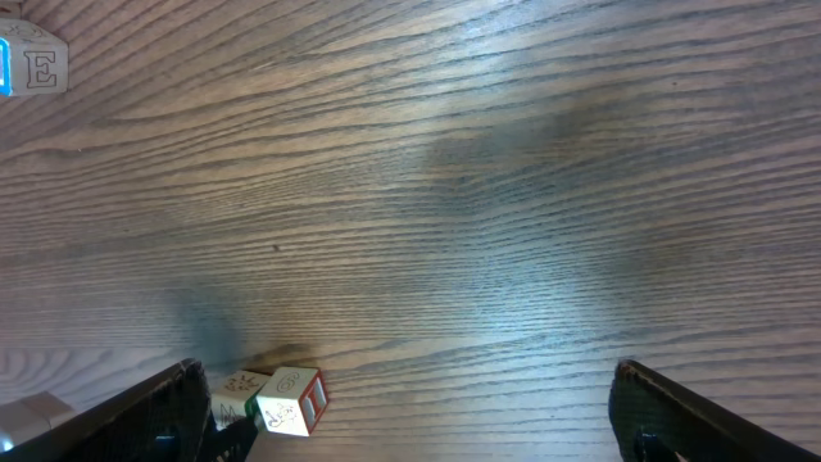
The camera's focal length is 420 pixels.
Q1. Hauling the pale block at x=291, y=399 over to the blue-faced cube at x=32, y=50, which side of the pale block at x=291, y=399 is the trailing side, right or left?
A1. right

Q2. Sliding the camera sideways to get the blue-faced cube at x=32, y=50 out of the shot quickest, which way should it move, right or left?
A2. right

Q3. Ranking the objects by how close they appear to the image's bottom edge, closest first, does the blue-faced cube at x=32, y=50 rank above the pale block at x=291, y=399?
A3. no

